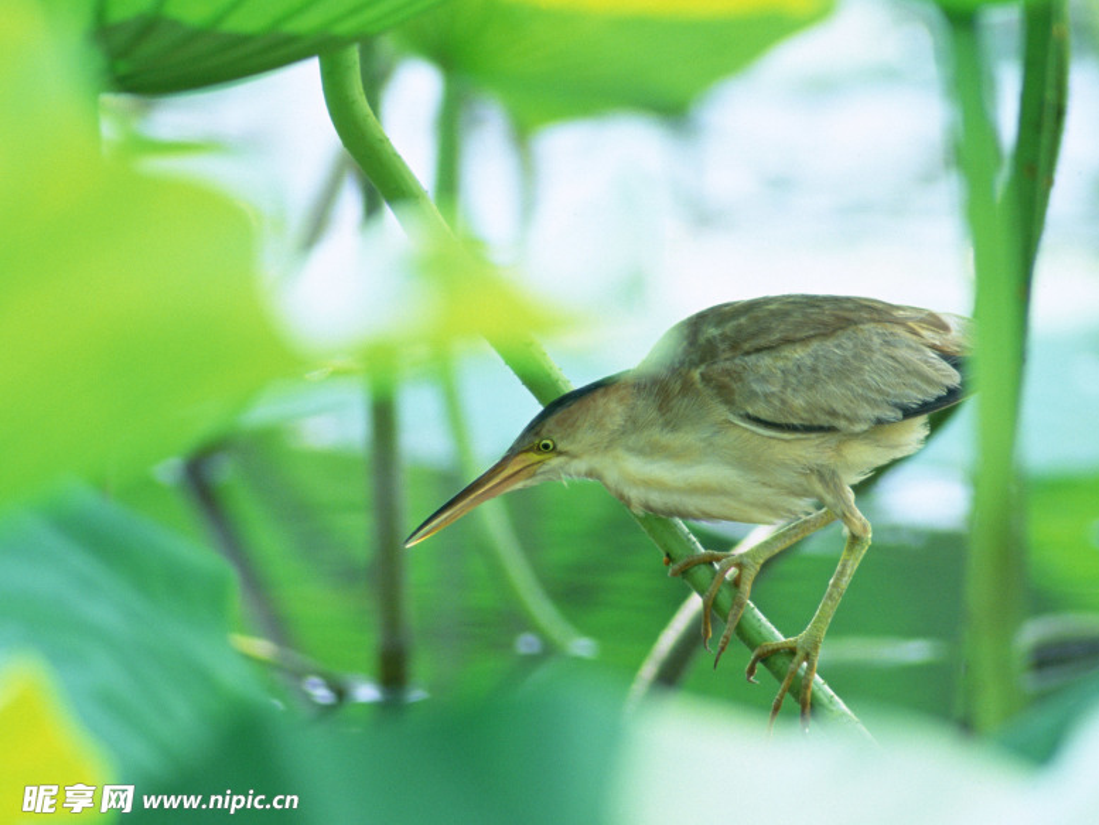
- Width across the thick green stalk seen at [990, 405], please. (Unit: millimeters) Just the number.
= 19
- The thin curved stem seen at [528, 348] width (millimeters)? Just the number.
= 17
- Could you estimate how far the thin curved stem seen at [528, 348] is from the camera (millimeters)? Just the number.
= 900
